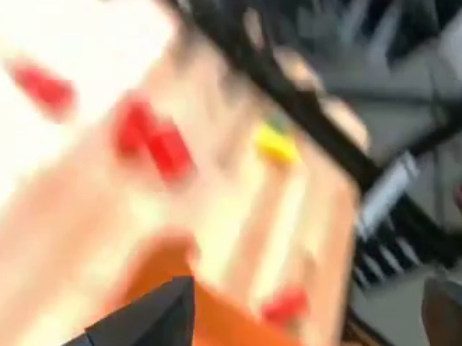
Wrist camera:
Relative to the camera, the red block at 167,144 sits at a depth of 50.3 cm.
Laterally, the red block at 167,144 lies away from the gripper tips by 12.1 cm to the left.
